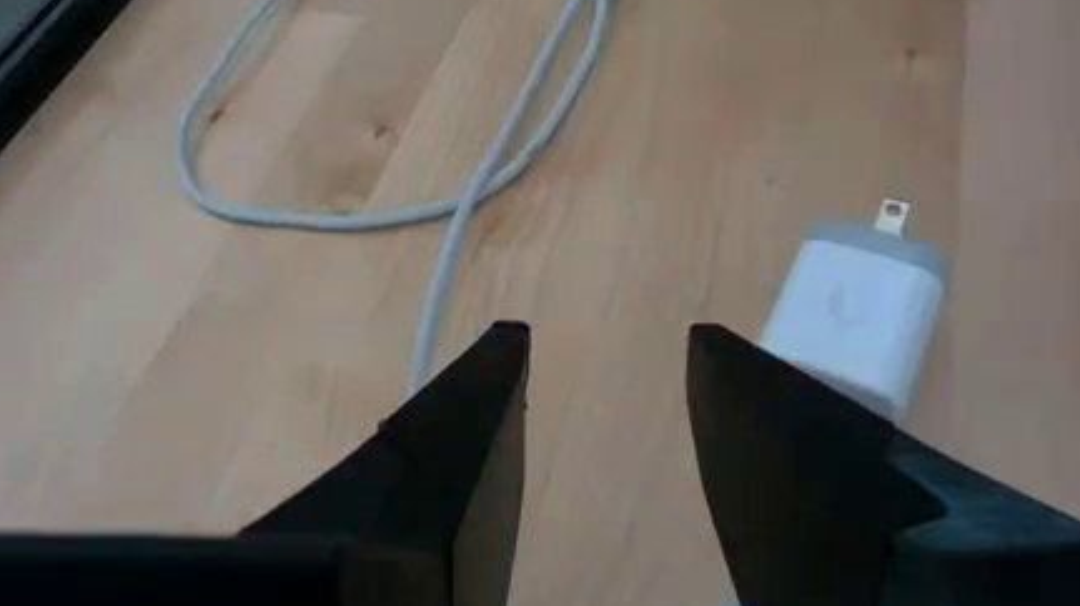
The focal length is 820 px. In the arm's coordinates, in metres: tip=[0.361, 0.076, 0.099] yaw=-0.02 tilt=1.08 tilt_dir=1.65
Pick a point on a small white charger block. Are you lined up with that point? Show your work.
Small white charger block: at (858, 311)
Going straight down, the gripper lands at: (644, 584)
Offset right in the image ≈ 0.056 m
Offset up in the image ≈ 0.051 m
Image right, in the arm's axes = (cos(yaw), sin(yaw)) = (cos(-0.02), sin(-0.02)) = (1.000, -0.020)
Image up, in the arm's axes = (-sin(yaw), cos(yaw)) = (0.020, 1.000)
Move = offset right * image right + offset up * image up = 0.056 * (1.000, -0.020) + 0.051 * (0.020, 1.000) = (0.057, 0.050) m
New position = tip + move = (0.361, 0.076) + (0.057, 0.050) = (0.418, 0.126) m
Distance to move = sqrt(0.057^2 + 0.050^2) = 0.076 m
Lined up (within 0.02 m)? 0.076 >= 0.02, so no
